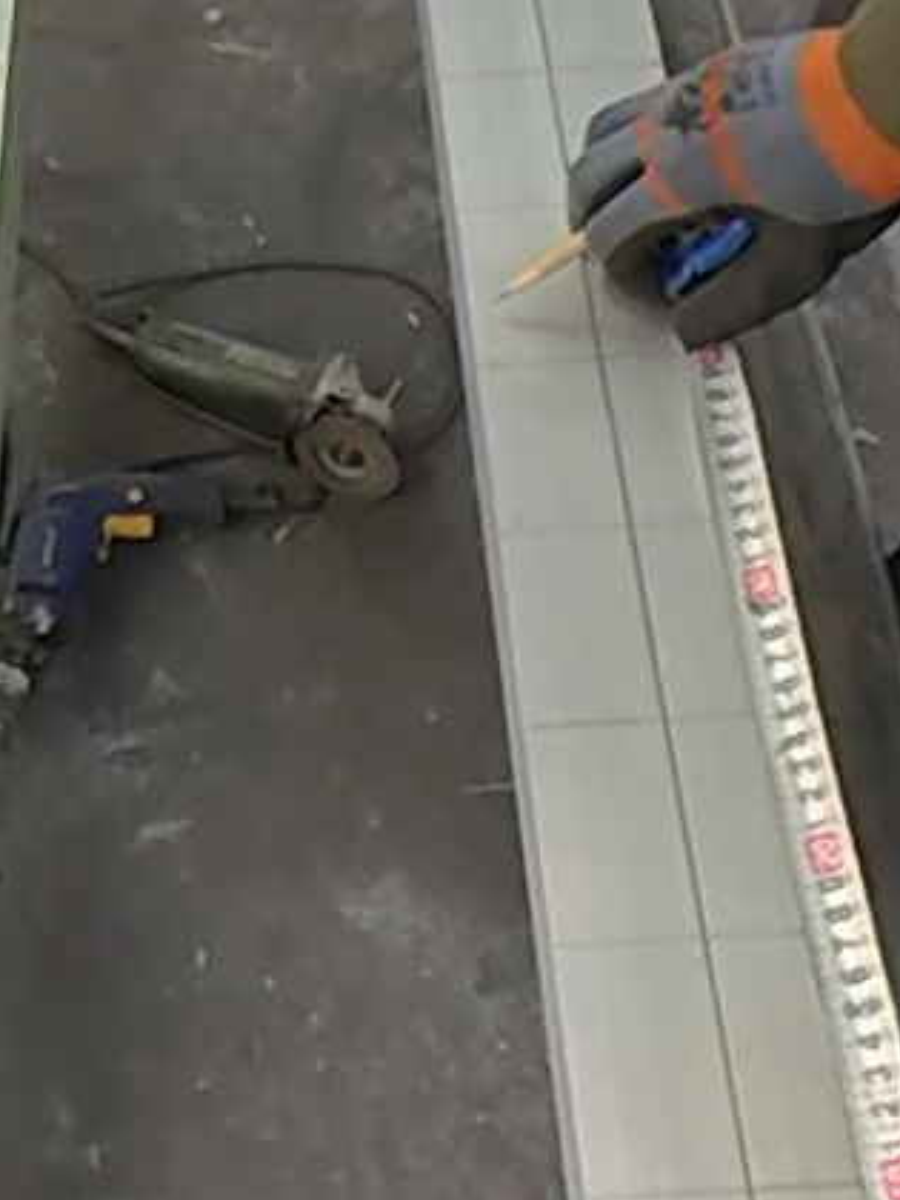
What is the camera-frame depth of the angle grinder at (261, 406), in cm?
141.9
